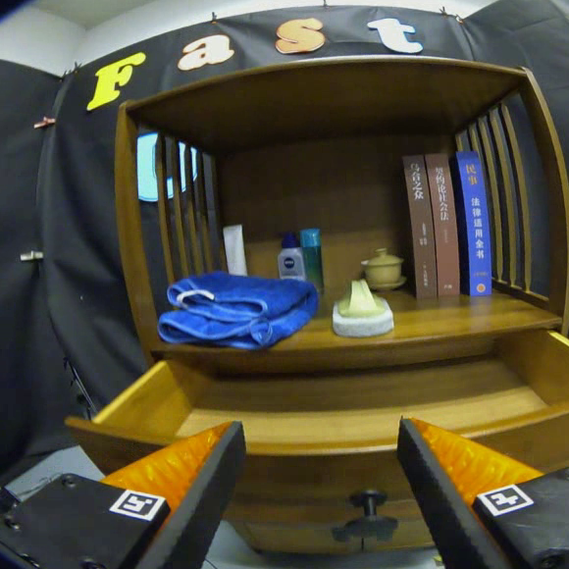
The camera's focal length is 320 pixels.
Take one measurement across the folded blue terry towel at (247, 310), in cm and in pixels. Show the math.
Physical span ~ 18.8 cm
Edges: (173, 305), (312, 316)
Span in the image = sqrt((312 - 173)**2 + (316 - 305)**2) = 139 px
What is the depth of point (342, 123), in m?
0.506
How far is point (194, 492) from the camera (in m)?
0.079
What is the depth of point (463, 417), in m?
0.335
